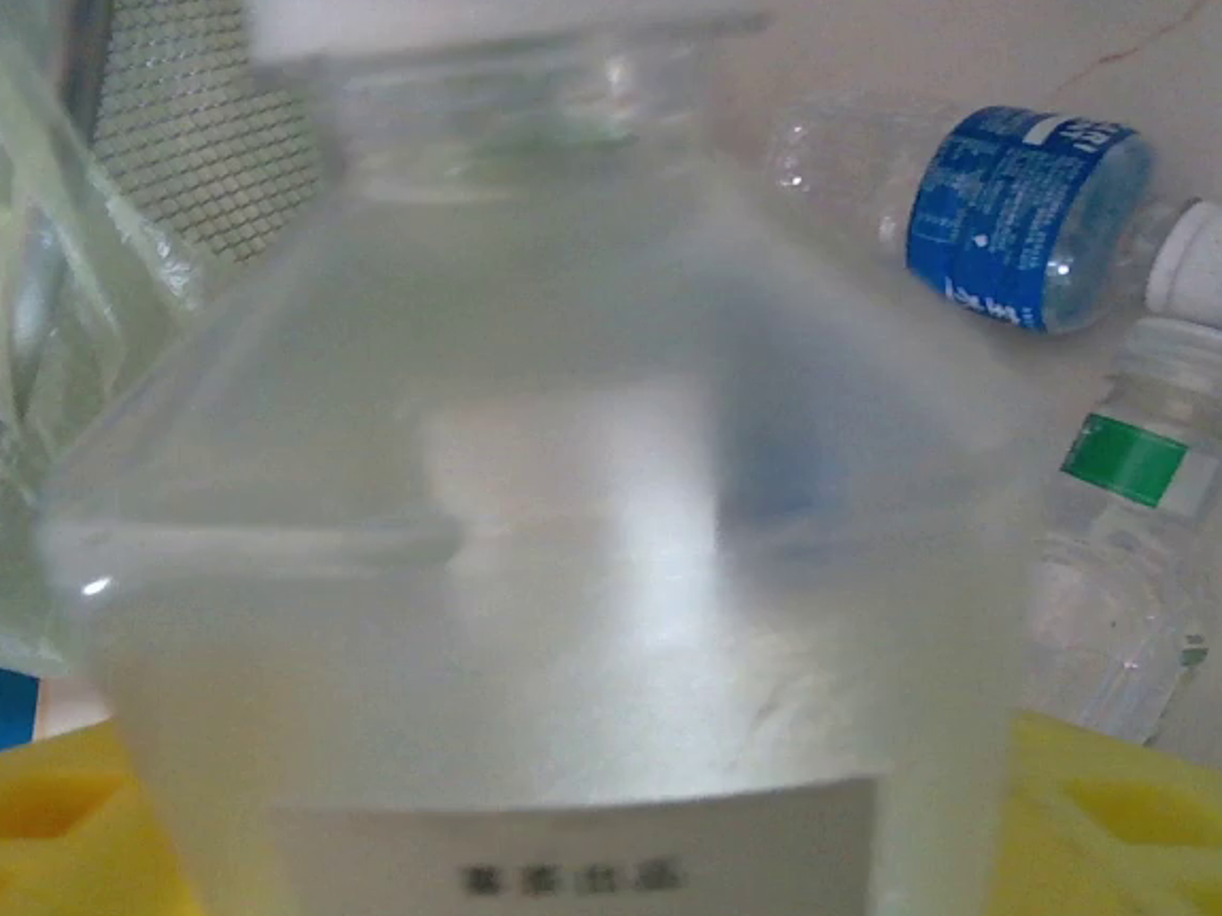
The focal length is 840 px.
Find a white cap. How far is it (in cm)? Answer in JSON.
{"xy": [1210, 253], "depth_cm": 21.8}
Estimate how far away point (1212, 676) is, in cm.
24.1
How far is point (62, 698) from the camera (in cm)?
65.5
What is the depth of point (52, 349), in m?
0.145
